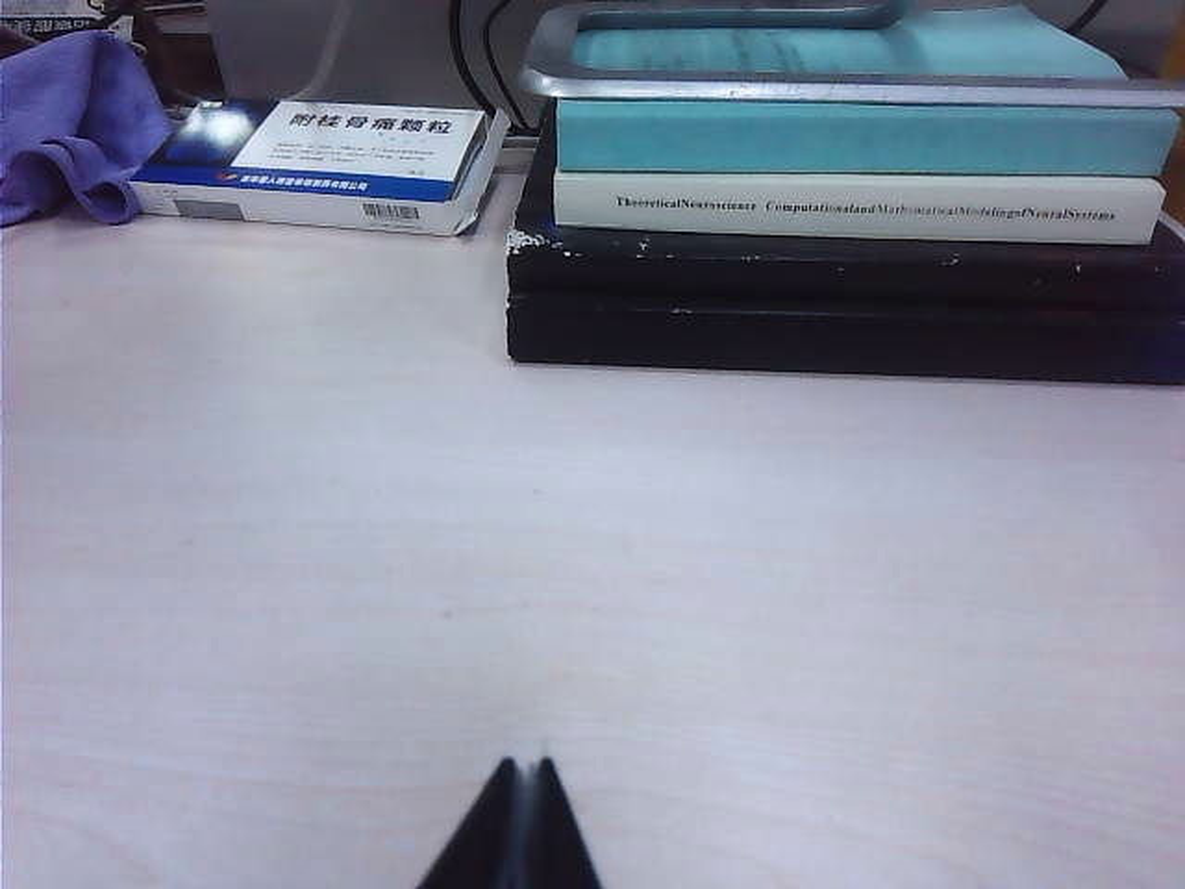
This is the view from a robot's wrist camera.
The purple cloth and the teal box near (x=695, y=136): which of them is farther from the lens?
The purple cloth.
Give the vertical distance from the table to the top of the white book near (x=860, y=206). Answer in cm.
Approximately 7.1 centimeters.
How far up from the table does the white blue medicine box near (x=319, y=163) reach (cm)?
Approximately 3.8 centimeters.
